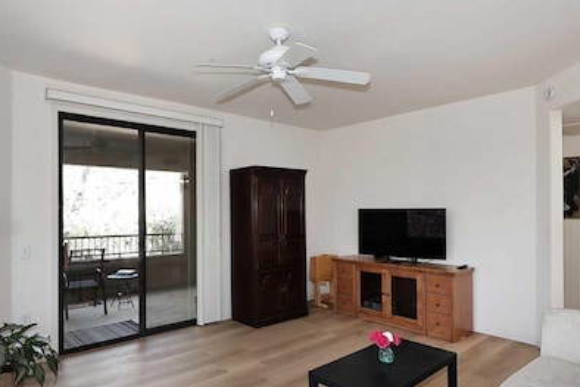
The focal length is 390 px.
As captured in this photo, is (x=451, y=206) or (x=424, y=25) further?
(x=451, y=206)

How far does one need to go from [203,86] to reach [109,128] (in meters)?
1.15

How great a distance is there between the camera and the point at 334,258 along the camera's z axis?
5375 millimetres

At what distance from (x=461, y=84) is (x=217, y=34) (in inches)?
101

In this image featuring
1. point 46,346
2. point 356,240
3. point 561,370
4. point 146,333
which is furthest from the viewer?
point 356,240

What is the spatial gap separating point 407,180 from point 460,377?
2513 millimetres

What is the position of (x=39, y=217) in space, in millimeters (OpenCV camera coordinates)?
(-2305, 217, 3421)

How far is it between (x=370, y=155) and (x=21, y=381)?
15.1 ft

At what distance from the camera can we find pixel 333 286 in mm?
5430

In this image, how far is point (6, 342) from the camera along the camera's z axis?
262 cm

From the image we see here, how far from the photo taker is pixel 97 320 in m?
4.32

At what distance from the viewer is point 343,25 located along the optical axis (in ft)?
8.78

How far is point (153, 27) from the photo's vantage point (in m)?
2.60

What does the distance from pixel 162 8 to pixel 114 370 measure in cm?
291

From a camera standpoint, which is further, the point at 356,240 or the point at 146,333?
the point at 356,240

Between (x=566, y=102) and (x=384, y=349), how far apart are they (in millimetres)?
2778

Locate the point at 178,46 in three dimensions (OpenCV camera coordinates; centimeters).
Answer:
(-84, -109, 290)

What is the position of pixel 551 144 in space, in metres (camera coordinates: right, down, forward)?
(2.38, -0.44, 3.86)

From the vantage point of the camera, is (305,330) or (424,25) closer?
(424,25)

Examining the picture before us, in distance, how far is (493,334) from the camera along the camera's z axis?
14.4 feet

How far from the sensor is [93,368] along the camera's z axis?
3.29m

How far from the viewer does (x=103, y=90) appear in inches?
152

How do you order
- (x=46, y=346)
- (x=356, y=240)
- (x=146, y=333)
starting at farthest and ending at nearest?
(x=356, y=240) > (x=146, y=333) > (x=46, y=346)
